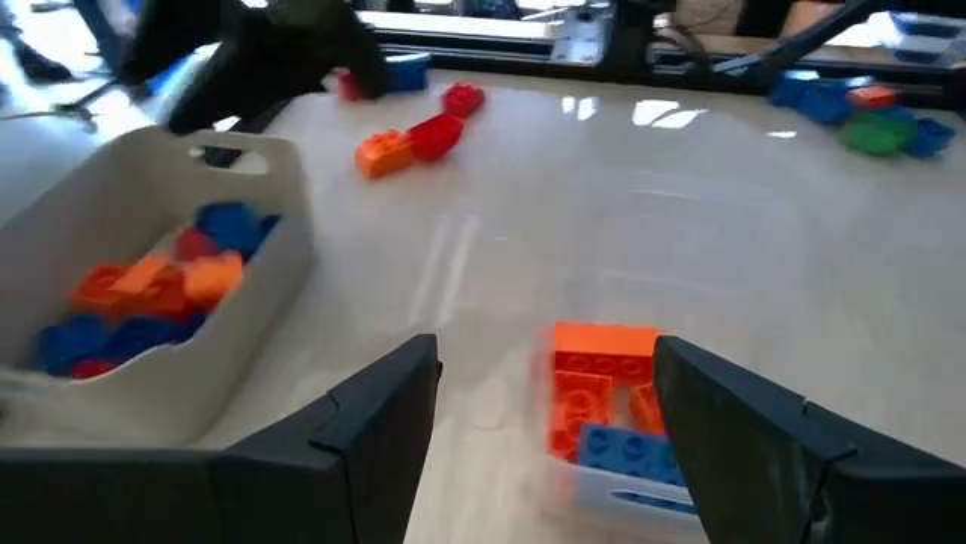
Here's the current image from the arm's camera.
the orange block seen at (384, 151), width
50 millimetres
